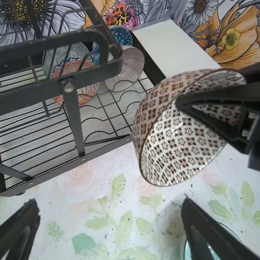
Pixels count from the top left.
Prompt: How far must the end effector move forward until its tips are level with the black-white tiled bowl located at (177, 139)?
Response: 9.3 centimeters

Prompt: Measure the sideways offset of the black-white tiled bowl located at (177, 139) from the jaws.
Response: Right: 8.5 centimeters

